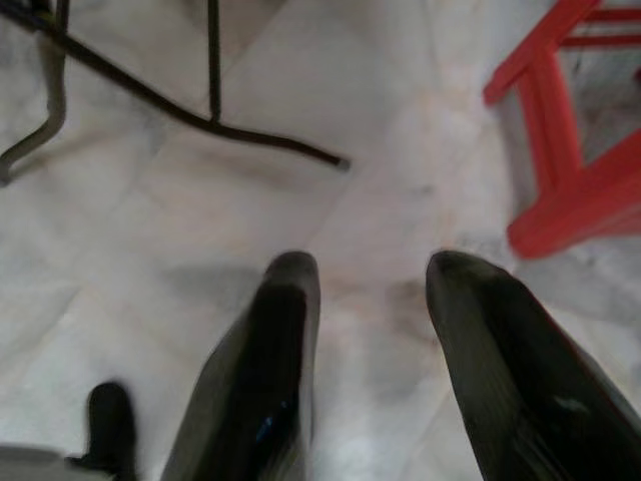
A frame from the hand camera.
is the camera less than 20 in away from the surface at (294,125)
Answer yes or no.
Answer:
No
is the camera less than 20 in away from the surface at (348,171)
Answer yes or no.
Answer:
No
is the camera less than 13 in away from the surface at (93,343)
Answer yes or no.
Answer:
No
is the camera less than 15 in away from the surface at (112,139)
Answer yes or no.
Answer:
No
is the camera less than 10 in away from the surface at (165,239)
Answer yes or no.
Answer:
No
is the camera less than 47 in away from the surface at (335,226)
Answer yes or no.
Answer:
Yes
